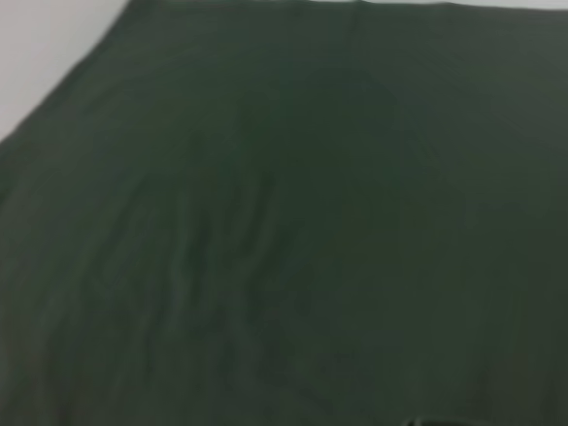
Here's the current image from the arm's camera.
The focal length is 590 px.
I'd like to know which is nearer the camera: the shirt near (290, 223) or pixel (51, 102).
the shirt near (290, 223)
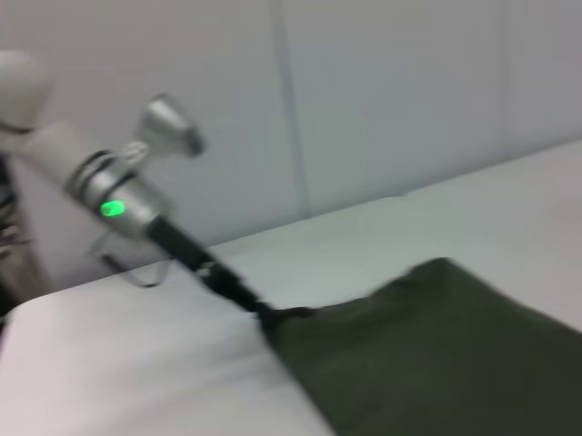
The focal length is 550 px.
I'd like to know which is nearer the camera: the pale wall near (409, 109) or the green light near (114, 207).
the green light
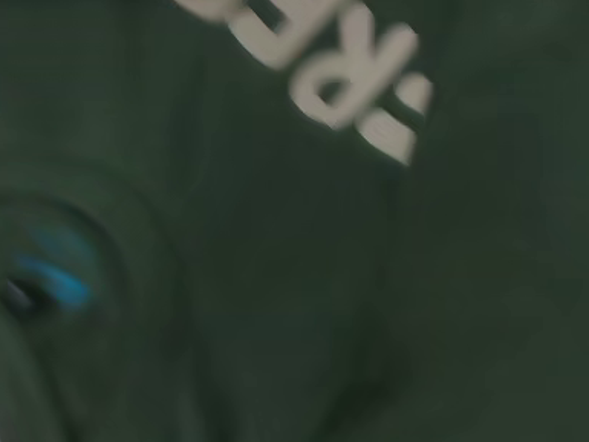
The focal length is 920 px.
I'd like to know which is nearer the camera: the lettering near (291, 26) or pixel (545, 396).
pixel (545, 396)
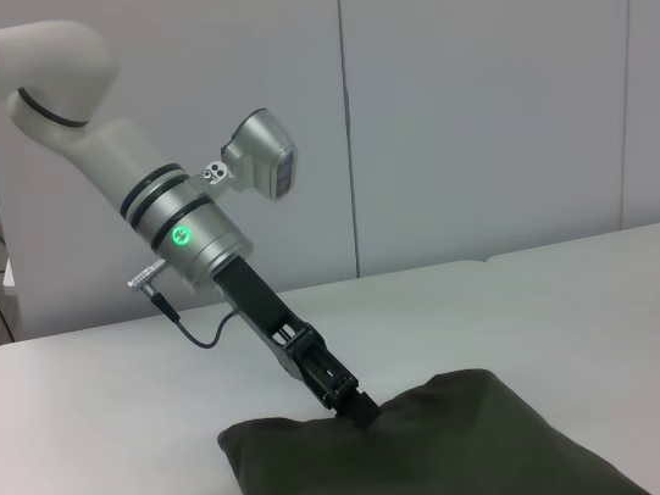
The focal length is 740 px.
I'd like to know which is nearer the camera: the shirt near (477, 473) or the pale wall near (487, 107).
the shirt
